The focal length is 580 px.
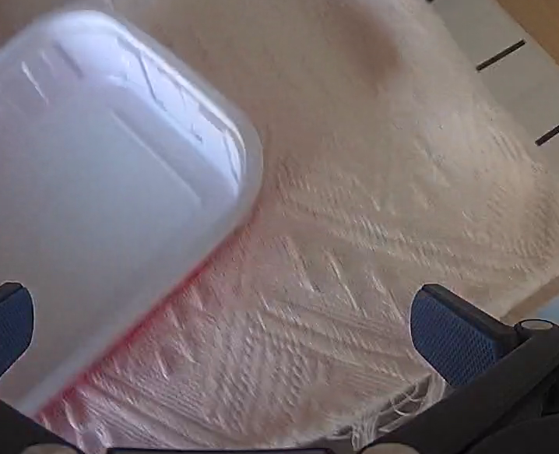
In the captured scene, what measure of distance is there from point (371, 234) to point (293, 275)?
3.0 cm

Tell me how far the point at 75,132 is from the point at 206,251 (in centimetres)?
7.8

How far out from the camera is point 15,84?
0.204 m

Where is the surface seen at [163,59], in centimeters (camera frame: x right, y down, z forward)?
(-3.9, -5.7, 18.8)

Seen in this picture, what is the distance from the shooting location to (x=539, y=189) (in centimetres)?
17.9

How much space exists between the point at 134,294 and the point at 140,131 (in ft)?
0.209

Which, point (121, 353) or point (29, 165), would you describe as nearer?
point (121, 353)

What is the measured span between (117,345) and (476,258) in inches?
4.87

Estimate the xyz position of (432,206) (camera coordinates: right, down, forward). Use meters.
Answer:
(0.052, -0.006, 0.193)

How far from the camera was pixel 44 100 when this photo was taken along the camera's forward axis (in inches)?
8.55

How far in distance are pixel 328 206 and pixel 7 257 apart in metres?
0.124

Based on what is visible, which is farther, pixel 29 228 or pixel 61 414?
pixel 29 228

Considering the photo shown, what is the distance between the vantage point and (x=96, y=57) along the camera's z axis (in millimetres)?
214

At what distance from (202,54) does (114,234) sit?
79 mm

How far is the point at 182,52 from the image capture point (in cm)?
22.4

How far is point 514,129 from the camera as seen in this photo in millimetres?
180

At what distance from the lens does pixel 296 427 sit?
18.0 centimetres

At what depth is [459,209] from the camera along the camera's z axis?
190 mm

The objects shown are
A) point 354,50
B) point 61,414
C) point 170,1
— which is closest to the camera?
point 61,414

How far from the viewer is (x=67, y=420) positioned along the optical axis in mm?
187

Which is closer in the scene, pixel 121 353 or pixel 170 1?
pixel 121 353

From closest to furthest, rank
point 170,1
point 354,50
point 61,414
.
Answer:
1. point 61,414
2. point 354,50
3. point 170,1

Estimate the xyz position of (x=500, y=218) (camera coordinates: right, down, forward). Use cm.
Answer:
(7.4, -0.1, 18.5)
